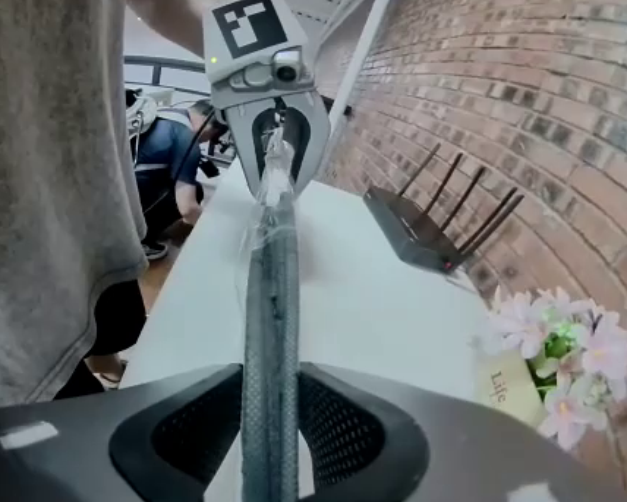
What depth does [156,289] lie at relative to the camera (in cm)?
97.2

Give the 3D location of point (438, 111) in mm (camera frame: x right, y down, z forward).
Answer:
(488, -514, 724)

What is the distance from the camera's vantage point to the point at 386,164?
1026 millimetres

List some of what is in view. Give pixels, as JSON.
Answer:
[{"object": "dark mesh-textured footwear", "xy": [270, 328]}]

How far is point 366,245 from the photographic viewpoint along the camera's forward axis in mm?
413

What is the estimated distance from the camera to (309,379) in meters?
0.086

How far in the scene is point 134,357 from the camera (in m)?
0.128

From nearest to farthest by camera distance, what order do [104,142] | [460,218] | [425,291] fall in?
[104,142] → [425,291] → [460,218]

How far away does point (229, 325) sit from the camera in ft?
0.619

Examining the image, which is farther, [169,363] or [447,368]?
[447,368]

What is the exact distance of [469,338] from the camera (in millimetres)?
333

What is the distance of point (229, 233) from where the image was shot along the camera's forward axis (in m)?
0.284

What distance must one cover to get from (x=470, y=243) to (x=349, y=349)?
420mm

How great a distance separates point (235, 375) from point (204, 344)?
4.06 inches

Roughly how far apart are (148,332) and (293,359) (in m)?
0.141

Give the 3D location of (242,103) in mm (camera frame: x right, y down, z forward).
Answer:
(-62, -142, 179)

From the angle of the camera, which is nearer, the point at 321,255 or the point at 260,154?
the point at 260,154

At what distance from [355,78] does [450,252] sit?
146.4 cm
